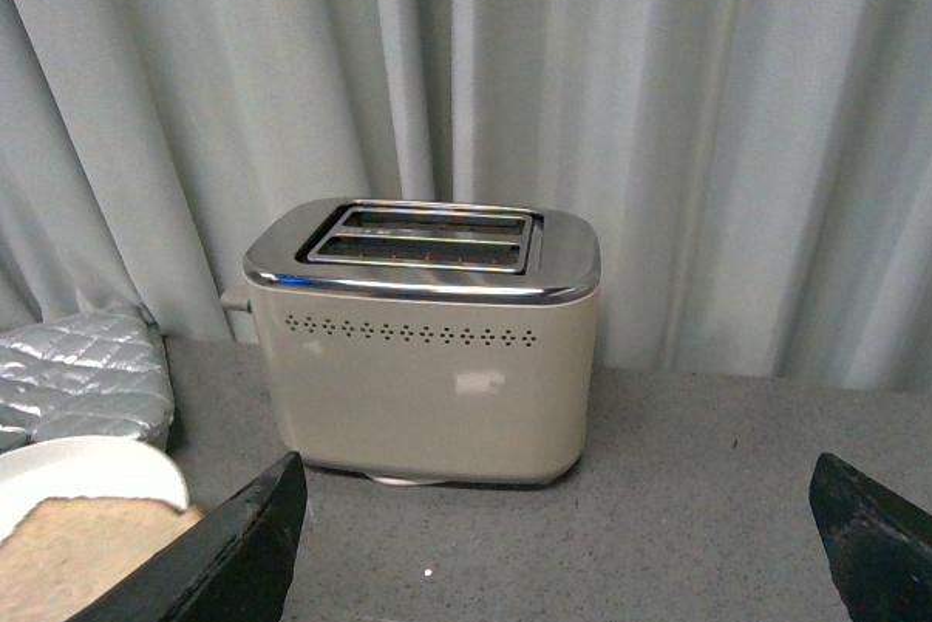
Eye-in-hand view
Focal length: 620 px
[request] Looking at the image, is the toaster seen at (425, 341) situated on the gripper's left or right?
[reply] left
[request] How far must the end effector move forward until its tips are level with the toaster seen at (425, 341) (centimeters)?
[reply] 27.4 centimeters
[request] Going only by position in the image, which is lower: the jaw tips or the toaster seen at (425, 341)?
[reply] the jaw tips
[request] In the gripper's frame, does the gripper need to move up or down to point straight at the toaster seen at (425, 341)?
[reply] down
